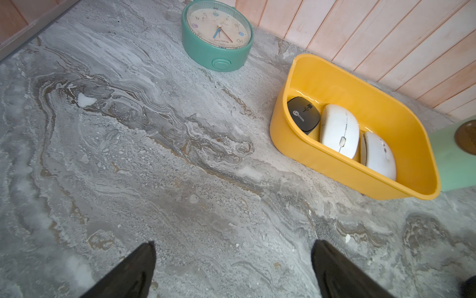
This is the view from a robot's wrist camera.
Ranked by vertical place in the image, with rank 1 nearest the top edge, which of the green clock or the white mouse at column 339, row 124 has the lower-numbered rank? Answer in JSON.
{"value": "the green clock"}
Using only one horizontal arrow key, which one, left or right, walks a crosshair from the green clock onto the white mouse? Answer in JSON.
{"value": "right"}
If every pixel's x were replaced by width minus x, which side would the white mouse land on, left or right? Answer in JSON.
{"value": "left"}
